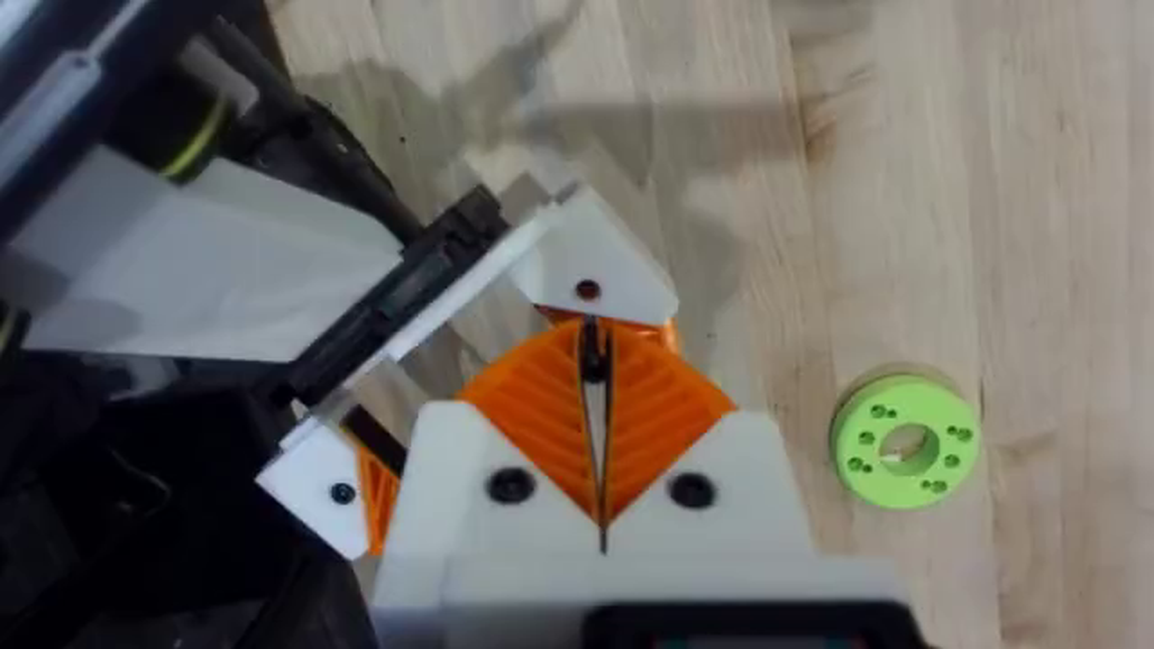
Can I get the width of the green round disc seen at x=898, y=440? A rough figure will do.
The estimated width of the green round disc seen at x=898, y=440 is 9 cm.

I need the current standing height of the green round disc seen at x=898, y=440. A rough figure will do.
The green round disc seen at x=898, y=440 rises 2 cm from the table.

